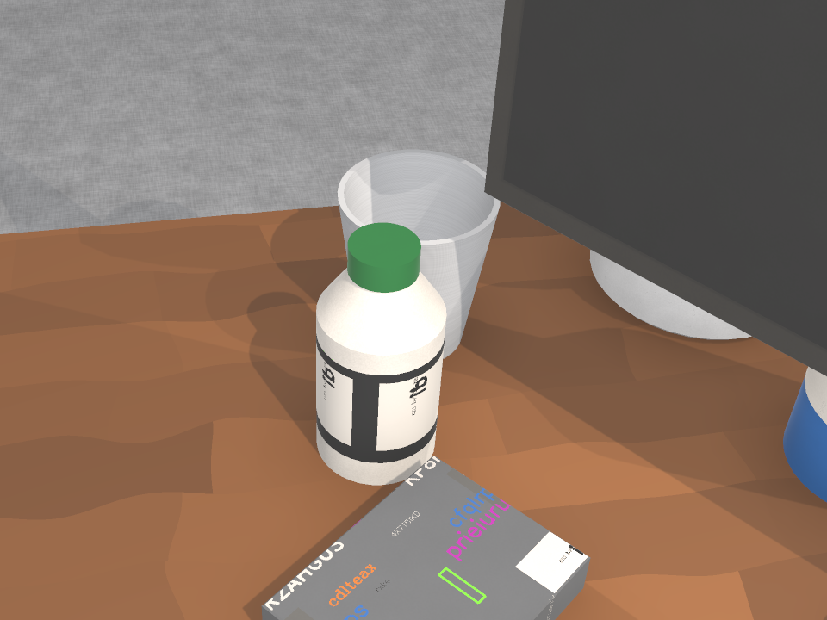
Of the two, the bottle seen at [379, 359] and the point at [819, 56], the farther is the bottle seen at [379, 359].
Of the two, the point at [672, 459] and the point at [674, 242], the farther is the point at [672, 459].
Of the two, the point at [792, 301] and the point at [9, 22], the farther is the point at [9, 22].
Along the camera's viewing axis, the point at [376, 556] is 48.3 cm out.
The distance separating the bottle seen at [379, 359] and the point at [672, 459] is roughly 16.2 cm.
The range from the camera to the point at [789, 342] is 42.0 cm.
